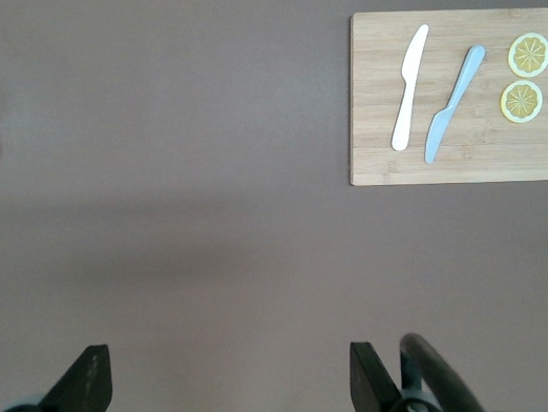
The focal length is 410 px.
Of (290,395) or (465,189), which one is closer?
(465,189)

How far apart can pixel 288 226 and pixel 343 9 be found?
31.6cm

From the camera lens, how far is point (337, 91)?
0.581 m

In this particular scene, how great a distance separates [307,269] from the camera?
0.621 m

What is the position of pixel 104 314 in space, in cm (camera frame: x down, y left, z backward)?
(16.8, 26.2, -61.6)

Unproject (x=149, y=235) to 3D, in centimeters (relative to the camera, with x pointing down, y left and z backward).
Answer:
(4.5, 18.6, -60.1)

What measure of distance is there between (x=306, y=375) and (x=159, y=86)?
495mm

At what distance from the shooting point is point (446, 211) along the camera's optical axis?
0.617 metres

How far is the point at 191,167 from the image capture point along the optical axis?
588 millimetres

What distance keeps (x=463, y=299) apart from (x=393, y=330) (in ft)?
0.390

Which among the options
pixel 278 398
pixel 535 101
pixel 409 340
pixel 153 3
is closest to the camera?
pixel 409 340

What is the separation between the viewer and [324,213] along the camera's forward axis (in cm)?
60.9

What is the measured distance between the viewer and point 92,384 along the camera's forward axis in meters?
0.131

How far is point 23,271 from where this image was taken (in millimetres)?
599

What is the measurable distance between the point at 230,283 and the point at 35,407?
0.516 meters

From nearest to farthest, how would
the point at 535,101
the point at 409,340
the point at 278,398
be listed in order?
the point at 409,340 → the point at 535,101 → the point at 278,398

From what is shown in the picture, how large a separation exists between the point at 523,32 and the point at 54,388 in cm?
67.7

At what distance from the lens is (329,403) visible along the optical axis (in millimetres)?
659

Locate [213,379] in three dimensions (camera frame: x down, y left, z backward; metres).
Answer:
(0.276, 0.096, -0.643)

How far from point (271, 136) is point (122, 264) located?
29.5 cm

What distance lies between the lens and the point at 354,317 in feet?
2.091

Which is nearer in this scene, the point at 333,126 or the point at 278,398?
the point at 333,126

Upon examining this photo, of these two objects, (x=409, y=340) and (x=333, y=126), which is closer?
(x=409, y=340)
